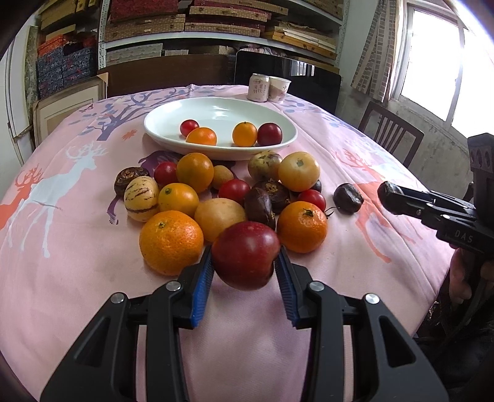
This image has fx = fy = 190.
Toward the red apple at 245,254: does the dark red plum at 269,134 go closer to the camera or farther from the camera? closer
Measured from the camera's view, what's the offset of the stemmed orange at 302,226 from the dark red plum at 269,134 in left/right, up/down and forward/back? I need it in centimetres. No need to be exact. 1 right, 12 down and 12 back
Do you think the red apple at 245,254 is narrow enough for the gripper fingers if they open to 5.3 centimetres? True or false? True
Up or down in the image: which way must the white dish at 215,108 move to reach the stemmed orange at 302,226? down
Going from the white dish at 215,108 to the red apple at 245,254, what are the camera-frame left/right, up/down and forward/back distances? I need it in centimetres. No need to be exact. 6 right, 23 down and 28 back
